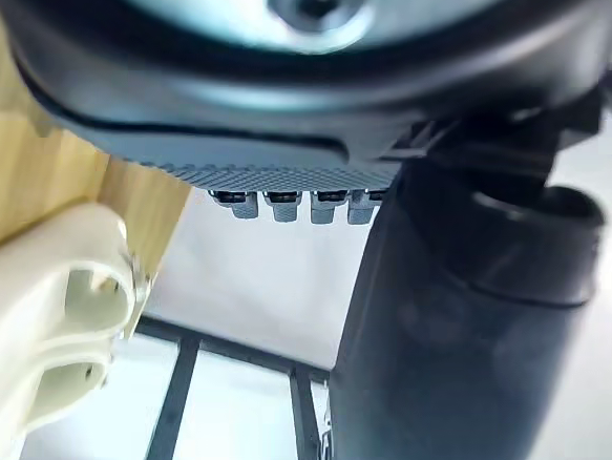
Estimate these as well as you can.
How far off is the surface at (588, 287) from whoever took this picture? Answer in millimeters. -> 43 millimeters.
Range to the surface at (504, 264)? Answer in millimeters. -> 43 millimeters.
what is distance between the surface at (549, 107) and the surface at (443, 137)
Answer in millimeters. -> 13 millimeters.
Tell me the distance between the camera and the surface at (312, 51). Answer in millimeters. -> 40 millimeters.
Has the surface at (443, 137) got more than 100 millimeters of space between it and the camera? -> No.
So how far away from us is the surface at (521, 338) in this picture? Answer in millimeters. -> 44 millimeters.
how far away is the surface at (514, 395) from the camera in this shot
Answer in millimeters. -> 43 millimeters.
